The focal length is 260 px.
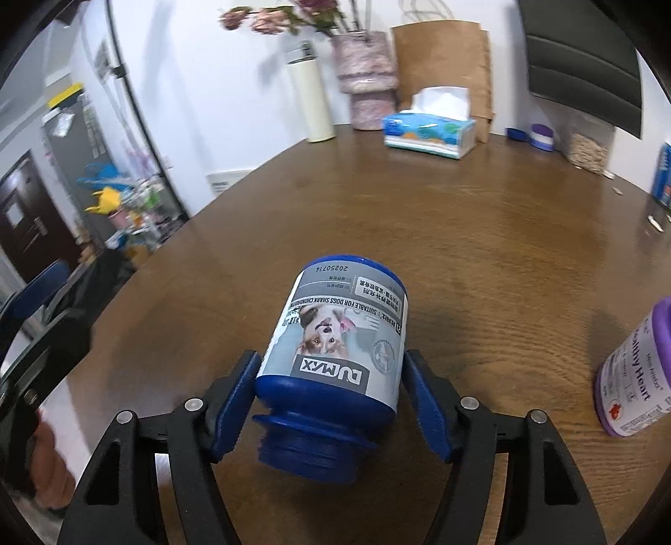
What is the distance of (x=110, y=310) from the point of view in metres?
0.248

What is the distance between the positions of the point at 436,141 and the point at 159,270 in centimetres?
42.6

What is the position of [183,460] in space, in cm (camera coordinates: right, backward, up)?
(-4.0, -4.9, -4.7)

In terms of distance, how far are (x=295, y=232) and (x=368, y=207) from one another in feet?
0.271

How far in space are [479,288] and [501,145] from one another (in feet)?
1.300

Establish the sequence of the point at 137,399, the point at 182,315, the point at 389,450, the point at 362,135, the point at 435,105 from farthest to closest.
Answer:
the point at 362,135, the point at 435,105, the point at 182,315, the point at 137,399, the point at 389,450

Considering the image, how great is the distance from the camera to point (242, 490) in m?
0.105

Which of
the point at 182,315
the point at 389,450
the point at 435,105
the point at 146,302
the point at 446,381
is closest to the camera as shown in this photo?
the point at 446,381

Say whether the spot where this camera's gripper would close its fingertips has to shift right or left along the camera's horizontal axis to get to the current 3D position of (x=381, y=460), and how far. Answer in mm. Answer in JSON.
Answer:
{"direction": "right", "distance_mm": 25}

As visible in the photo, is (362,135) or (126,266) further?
(126,266)

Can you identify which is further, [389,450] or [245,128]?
[245,128]

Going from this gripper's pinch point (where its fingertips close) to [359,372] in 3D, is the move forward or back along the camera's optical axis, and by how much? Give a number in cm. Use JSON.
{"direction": "back", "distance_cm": 4.3}

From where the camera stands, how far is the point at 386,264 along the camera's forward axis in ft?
0.663

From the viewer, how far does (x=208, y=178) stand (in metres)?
1.087

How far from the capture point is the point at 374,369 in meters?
0.089

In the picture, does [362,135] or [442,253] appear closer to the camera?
[442,253]

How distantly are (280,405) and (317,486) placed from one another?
65 mm

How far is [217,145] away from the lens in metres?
0.897

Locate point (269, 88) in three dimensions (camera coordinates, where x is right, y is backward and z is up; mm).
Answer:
(-190, -608, 604)

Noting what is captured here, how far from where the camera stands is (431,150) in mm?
336

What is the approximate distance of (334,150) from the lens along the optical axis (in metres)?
0.424

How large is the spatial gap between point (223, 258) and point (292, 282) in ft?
0.322

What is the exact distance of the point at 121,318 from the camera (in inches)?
9.07

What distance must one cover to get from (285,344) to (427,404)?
5.9 cm

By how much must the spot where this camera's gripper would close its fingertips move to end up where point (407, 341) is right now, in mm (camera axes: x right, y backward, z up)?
(46, -25, 1)

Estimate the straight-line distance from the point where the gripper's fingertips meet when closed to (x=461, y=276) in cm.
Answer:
11.8

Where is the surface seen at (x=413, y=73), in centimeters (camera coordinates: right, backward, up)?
(17.0, -38.1, 43.9)
